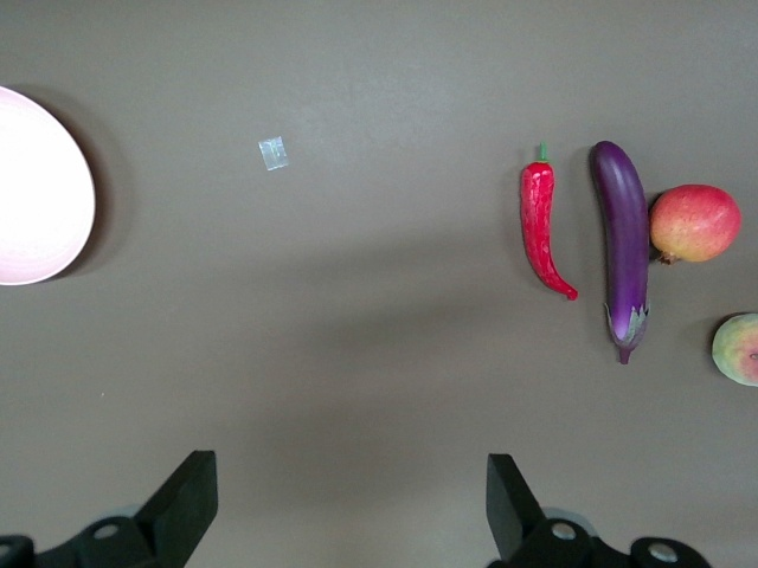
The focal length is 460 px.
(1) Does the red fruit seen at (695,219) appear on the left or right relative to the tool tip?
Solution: Aligning the TCP with the red fruit seen at (695,219) requires a shift to the right.
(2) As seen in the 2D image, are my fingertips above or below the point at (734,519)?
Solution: In the 2D image, the fingertips are above the point at (734,519).
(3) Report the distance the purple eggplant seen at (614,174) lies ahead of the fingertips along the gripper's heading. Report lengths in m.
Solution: Along where the gripper points, the separation between its tips and the purple eggplant seen at (614,174) is 0.307 meters.
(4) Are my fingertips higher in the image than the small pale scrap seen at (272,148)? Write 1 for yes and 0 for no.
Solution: 0.
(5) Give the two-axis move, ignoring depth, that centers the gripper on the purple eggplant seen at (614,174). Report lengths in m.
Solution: You point straight at the purple eggplant seen at (614,174) after moving 0.241 meters right and 0.151 meters up.
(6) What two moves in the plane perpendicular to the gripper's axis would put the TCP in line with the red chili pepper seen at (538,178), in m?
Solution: The alignment correction needed for the red chili pepper seen at (538,178) in the gripper frame is 0.166 meters right and 0.147 meters up.
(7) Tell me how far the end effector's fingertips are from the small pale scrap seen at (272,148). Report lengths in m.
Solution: Measured from the fingertips, the small pale scrap seen at (272,148) is 0.389 meters away.
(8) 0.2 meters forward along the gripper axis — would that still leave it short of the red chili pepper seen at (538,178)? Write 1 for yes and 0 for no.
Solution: 1
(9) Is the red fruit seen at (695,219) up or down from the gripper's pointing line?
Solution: To aim directly at the red fruit seen at (695,219), the end effector must shift, in its own frame, up.
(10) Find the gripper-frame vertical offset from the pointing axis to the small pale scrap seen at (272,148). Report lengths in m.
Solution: In the end effector's frame, the vertical correction needed to align with the small pale scrap seen at (272,148) is 0.180 meters up.
